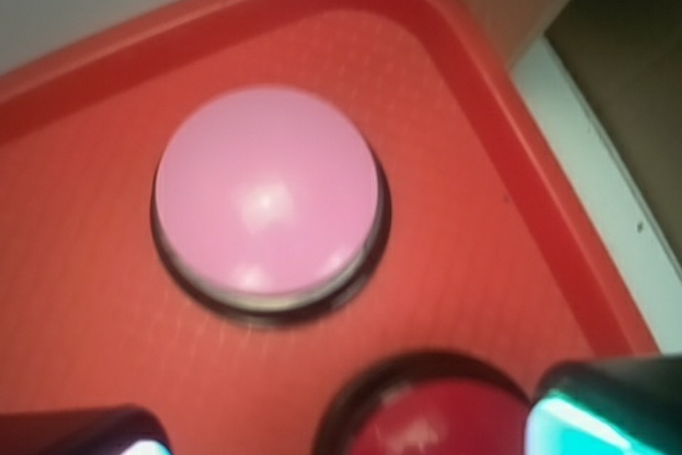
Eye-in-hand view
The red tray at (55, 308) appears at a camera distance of 16.9 cm.
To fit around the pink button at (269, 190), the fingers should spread 7.1 cm.
